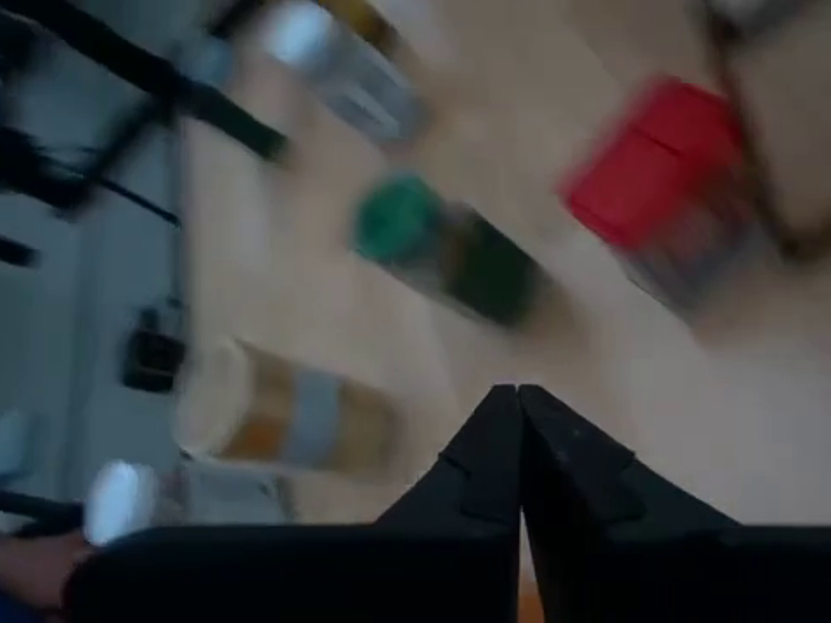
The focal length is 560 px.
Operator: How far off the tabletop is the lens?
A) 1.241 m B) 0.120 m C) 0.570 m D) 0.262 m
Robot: D)
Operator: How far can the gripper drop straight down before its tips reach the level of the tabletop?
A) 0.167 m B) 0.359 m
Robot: A)
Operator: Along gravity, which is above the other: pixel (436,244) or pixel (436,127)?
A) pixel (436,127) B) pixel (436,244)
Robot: B)
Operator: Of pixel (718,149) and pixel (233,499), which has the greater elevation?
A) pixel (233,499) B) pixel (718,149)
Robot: B)
